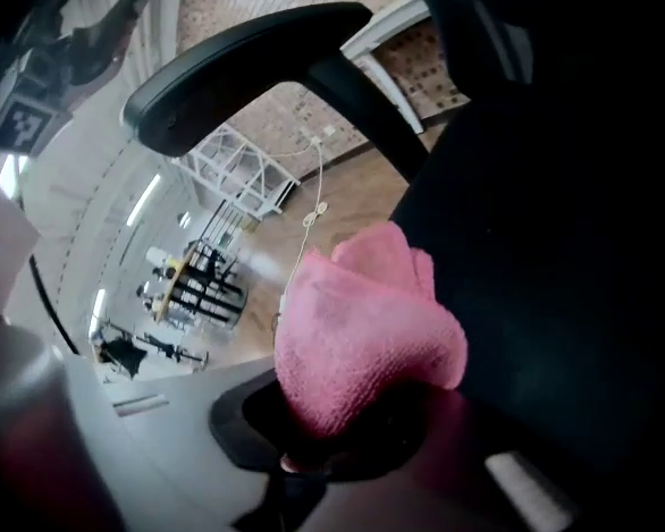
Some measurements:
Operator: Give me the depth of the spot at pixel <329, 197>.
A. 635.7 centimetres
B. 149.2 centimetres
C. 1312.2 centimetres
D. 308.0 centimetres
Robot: B
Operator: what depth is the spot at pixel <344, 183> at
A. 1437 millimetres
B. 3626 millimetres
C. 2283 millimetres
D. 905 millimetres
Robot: A
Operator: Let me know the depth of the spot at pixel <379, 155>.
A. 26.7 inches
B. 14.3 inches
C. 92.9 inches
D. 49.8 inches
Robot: D
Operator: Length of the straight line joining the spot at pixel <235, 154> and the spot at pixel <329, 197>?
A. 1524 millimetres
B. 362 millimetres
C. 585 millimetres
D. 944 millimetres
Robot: A
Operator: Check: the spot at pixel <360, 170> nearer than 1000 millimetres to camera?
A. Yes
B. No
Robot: B
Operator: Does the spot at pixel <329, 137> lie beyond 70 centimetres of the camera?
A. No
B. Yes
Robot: B
